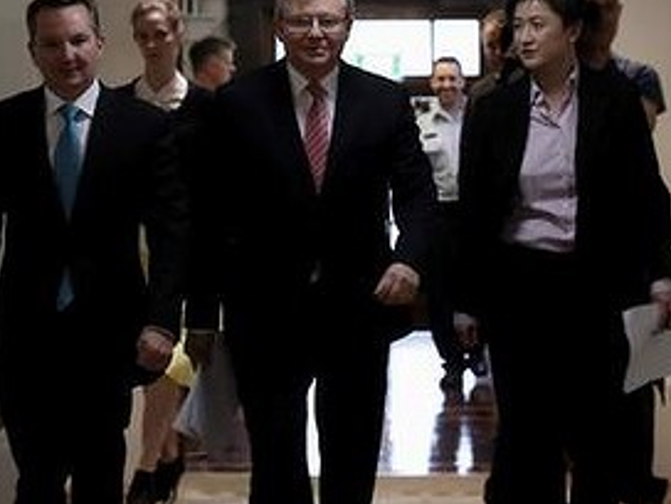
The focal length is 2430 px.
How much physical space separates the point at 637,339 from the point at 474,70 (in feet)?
26.8

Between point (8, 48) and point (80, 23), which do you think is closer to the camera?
point (80, 23)

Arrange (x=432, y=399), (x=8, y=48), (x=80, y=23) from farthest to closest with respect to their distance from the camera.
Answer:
(x=432, y=399) > (x=8, y=48) > (x=80, y=23)

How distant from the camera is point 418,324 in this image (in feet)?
53.5

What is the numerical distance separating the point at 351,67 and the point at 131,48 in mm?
4262

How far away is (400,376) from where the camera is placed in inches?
597

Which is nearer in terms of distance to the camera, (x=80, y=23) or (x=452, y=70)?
(x=80, y=23)

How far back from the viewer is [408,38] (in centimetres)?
1534

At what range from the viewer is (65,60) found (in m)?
6.34

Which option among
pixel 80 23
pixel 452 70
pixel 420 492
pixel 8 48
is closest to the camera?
pixel 80 23

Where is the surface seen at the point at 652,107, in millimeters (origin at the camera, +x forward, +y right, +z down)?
(8521, 1111, -506)

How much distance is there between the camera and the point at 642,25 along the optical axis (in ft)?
34.8

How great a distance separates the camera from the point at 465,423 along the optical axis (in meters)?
12.3

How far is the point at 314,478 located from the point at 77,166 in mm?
4215

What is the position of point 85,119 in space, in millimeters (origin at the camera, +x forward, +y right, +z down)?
(6379, -655, -345)

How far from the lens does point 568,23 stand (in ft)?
21.9

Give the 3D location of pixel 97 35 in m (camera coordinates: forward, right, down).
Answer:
(6.45, -0.63, -0.57)

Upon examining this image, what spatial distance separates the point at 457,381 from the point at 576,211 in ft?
21.6

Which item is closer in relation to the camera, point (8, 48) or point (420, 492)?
point (8, 48)

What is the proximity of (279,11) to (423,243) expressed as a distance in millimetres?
709

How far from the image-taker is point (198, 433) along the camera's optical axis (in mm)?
9096

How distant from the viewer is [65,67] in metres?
6.35

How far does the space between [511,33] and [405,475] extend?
3.24 metres
